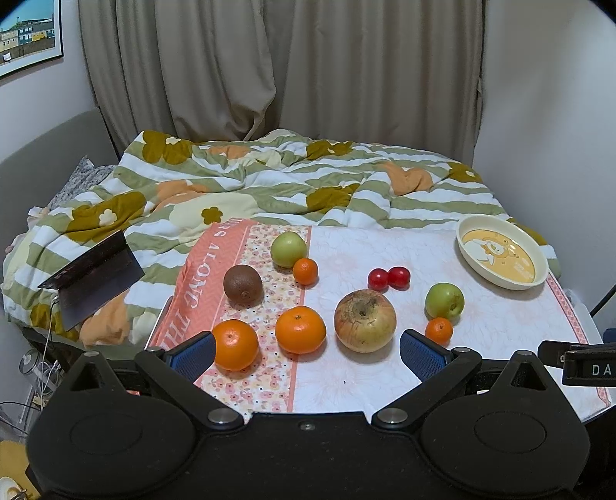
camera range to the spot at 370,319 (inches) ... 11.6
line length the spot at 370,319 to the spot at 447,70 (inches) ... 59.9
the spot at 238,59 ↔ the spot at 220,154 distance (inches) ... 20.0
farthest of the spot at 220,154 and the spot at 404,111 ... spot at 404,111
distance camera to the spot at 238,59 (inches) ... 41.6
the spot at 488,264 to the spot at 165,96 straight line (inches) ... 63.5
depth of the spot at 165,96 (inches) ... 47.2
